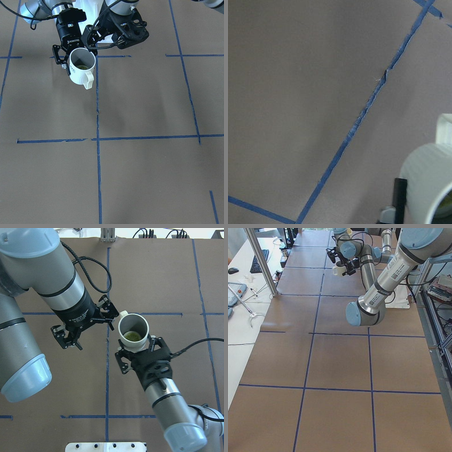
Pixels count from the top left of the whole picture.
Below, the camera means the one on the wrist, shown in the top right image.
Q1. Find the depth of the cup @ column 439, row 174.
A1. ~17.9 cm

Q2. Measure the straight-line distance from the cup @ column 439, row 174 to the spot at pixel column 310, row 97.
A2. ~25.1 cm

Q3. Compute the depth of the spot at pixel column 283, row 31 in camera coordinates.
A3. ~37.2 cm

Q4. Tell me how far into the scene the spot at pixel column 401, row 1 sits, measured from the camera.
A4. ~37.3 cm

